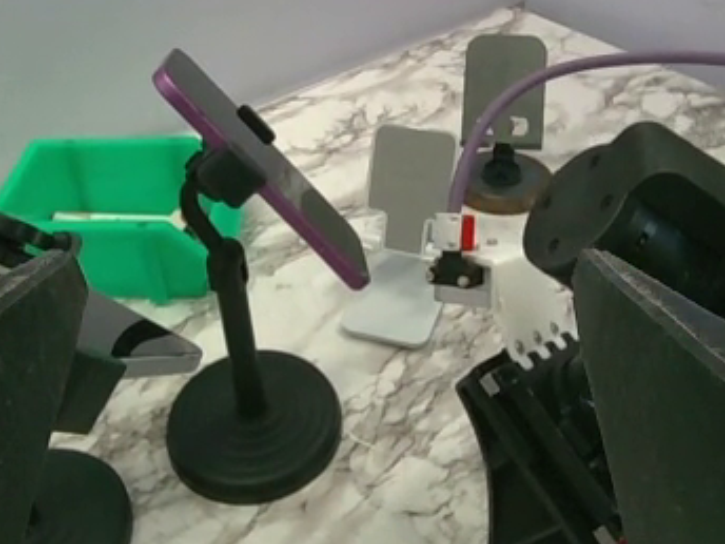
Query: How much reach is still needed along the approach axis to get level with the purple phone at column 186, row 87?
Result: The purple phone is 19.3cm ahead.
Query: The purple phone, relative to the gripper: left side or right side?
Result: Pretty sure it's left.
Query: Please say if the dark stand at column 253, row 429 is on the left or right of the tool.
Result: Hmm, left.
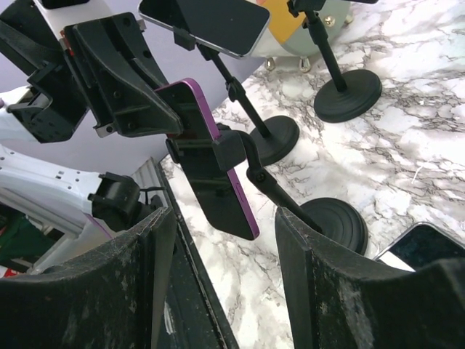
Query: How much reach is still needed along the approach axis to get level with the dark stand at column 347, row 96?
Result: The dark stand at column 347, row 96 is 31.4cm ahead.
Query: The dark stand at column 347, row 96, relative to the gripper: left side or right side?
Result: Pretty sure it's right.
Query: Please say if the black phone stand at column 275, row 134 is on the left or right of the tool.
Result: Hmm, right.
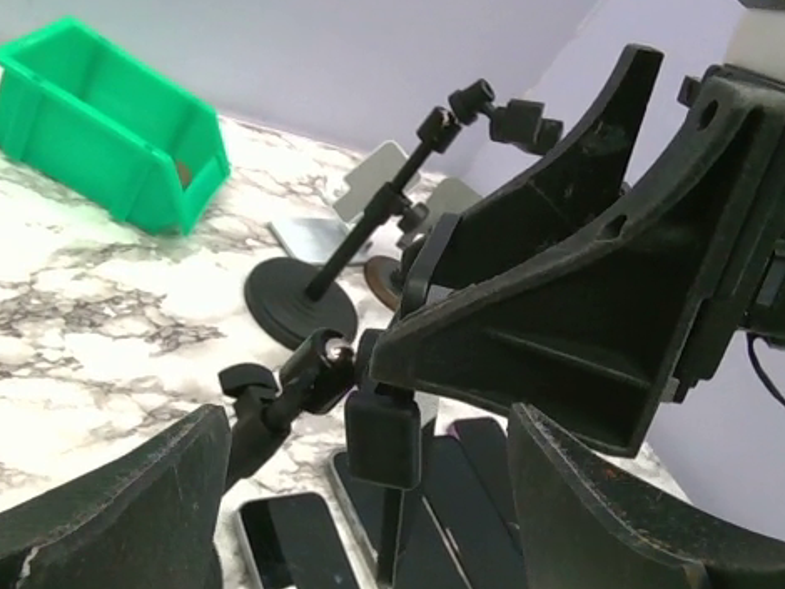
Query: How much reach is still needed along the approach axis to get level with the dark phone at column 461, row 504?
Result: The dark phone at column 461, row 504 is 16.0cm ahead.
Query: The dark phone at column 461, row 504, relative to the gripper: left side or right side?
Result: Pretty sure it's right.
Query: Please say if the green bin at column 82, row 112 is on the left or right of the tool.
Result: Hmm, left.
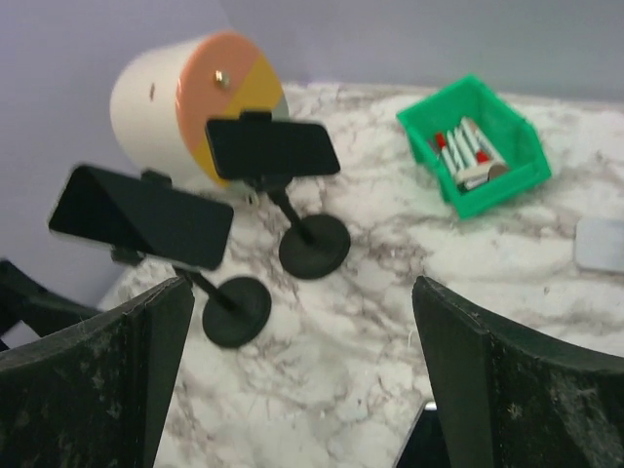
Query: How much reach is still needed along the approach axis to get level with the phone at column 250, row 148?
Result: The phone at column 250, row 148 is 23.3cm ahead.
Query: The phone at column 250, row 148, relative to the gripper: left side or right side?
Result: Pretty sure it's left.
